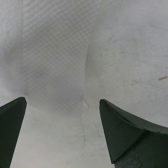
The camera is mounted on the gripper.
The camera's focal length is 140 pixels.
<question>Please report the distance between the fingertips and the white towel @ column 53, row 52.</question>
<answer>Distance is 2.4 in.</answer>
